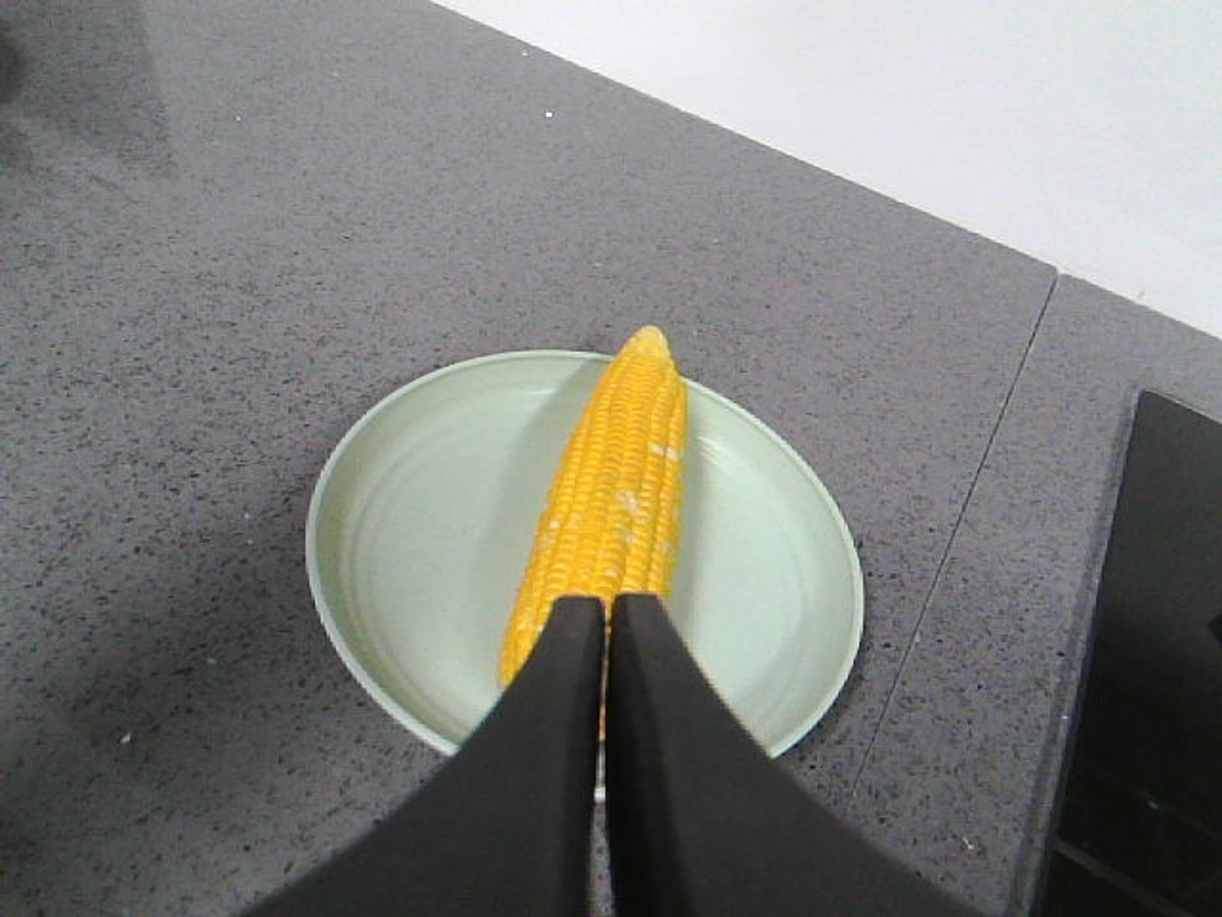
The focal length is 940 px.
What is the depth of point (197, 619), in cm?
31.3
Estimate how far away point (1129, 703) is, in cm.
35.4
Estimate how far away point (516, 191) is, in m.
0.55
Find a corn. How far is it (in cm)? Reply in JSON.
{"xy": [608, 524], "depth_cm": 30.4}
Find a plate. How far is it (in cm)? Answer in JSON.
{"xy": [426, 505], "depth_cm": 35.4}
